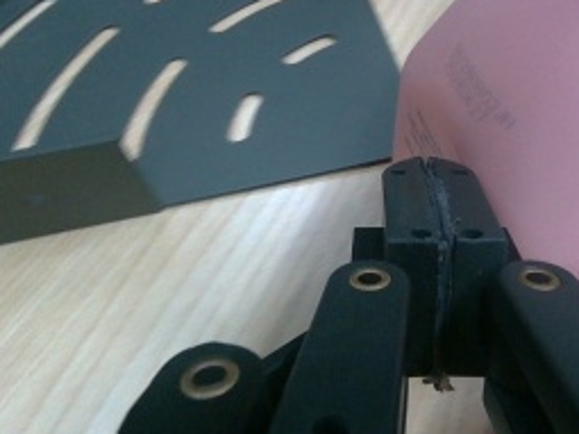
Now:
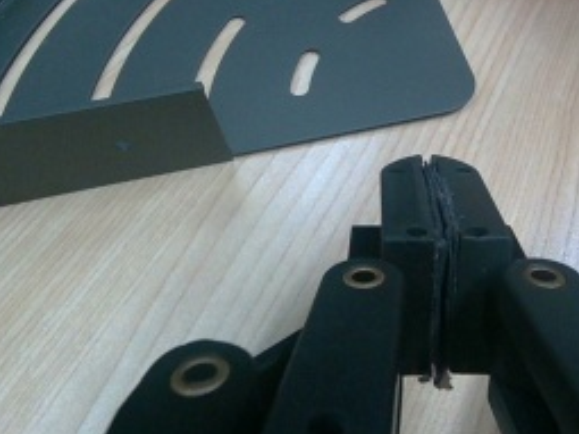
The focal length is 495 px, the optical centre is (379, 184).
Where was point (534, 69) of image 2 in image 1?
hidden
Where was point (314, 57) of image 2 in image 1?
[255, 101]
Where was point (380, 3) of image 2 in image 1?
[327, 44]
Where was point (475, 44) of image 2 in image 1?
hidden
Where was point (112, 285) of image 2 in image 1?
[18, 354]
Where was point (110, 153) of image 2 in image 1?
[22, 208]
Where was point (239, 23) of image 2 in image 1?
[179, 66]
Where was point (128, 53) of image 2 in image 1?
[59, 96]
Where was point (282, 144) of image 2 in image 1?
[217, 193]
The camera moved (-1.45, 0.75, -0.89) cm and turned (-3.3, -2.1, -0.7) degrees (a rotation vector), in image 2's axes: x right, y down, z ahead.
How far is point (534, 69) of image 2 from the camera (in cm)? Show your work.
Match in image 1: hidden, so can't triangulate
Depth ~ 20.7 cm
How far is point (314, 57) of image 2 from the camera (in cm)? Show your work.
Match in image 1: (255, 101)
Lens distortion: small
With the camera's turn undone = (255, 101) rotated by (3.3, 2.1, 0.7) degrees = (274, 71)
Disparity in x = 274 - 314 = -40 px
Pixels from centre = 274 - 379 = -105 px
Depth = (focal length * move right - pixels from centre * move ahead) / disparity = (495 * (-1.45) - (-105) * (-0.89)) / (-40) = (-717.75 - 93.45) / (-40) = -811.2 / (-40) = 20.3 cm
